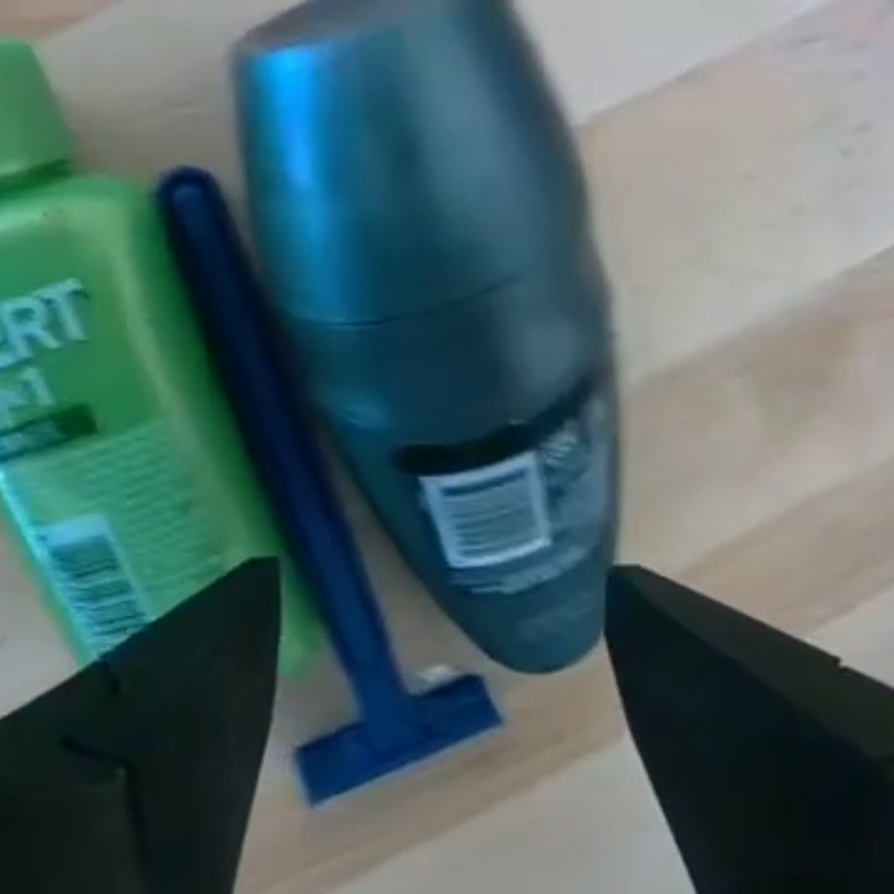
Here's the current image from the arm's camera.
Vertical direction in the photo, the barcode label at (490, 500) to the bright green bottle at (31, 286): up.
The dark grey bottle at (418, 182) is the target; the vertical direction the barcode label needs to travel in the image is up.
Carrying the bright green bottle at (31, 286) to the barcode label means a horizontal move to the right in the frame.
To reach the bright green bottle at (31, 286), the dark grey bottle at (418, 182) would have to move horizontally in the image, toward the left.
